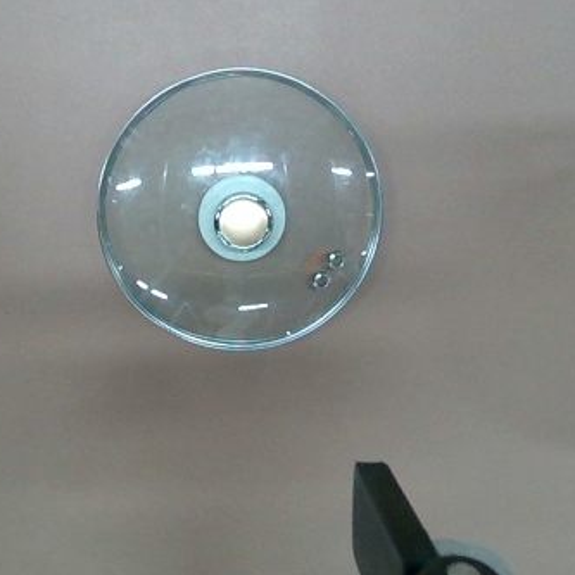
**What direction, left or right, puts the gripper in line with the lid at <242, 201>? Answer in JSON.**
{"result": "right"}

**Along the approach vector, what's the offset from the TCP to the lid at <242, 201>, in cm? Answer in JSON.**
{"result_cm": 36.7}

